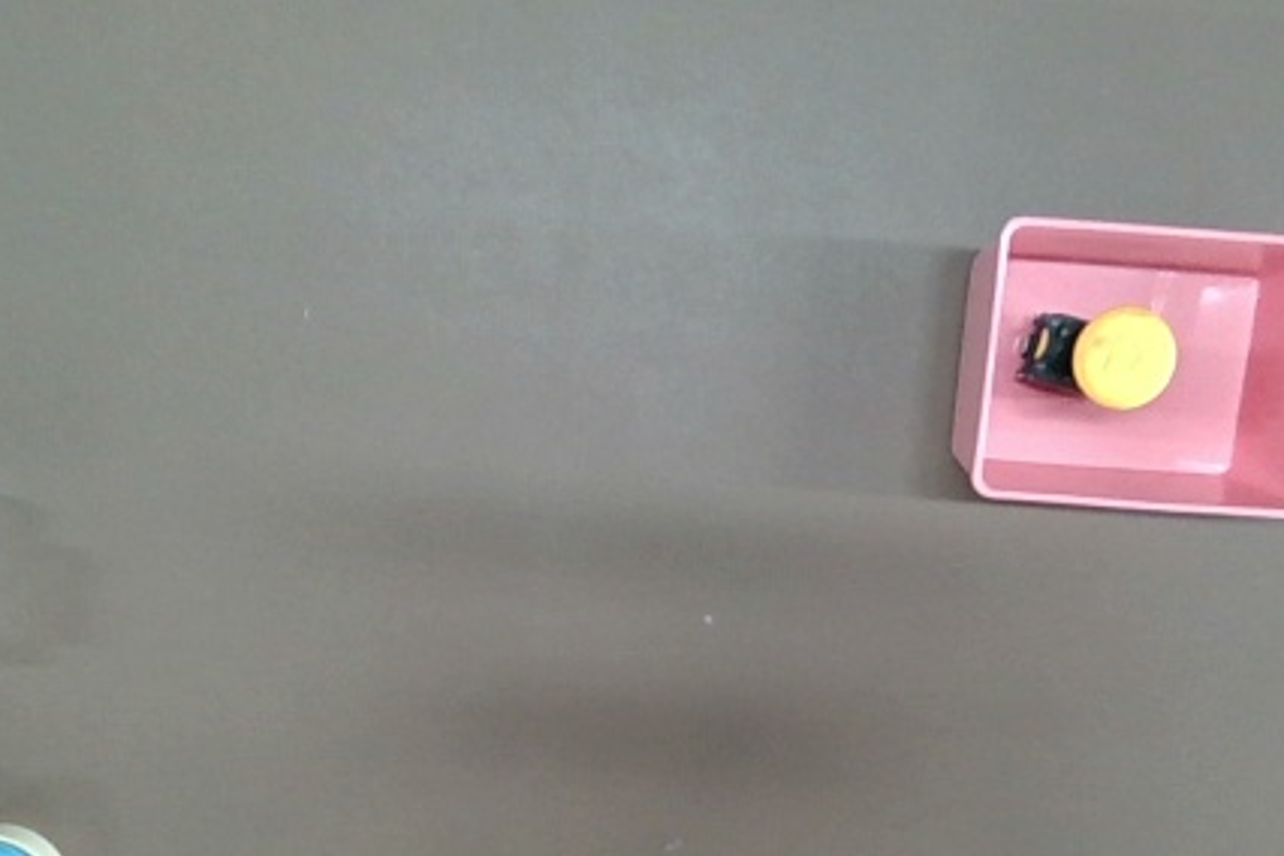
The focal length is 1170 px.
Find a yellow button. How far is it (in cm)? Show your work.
Pixel: (1125, 348)
Edges: (1074, 358), (1177, 358)
Span in the image = 1177 - 1074 = 103 px
Actual span: about 3.8 cm
Distance from the camera = focal length * actual span / span in the image = 1170 * 3.8 / 103 = 43.2 cm
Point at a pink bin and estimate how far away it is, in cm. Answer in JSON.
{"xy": [1237, 438], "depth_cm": 52.5}
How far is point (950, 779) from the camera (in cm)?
56.1
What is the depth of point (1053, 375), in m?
0.491
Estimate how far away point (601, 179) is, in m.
0.510
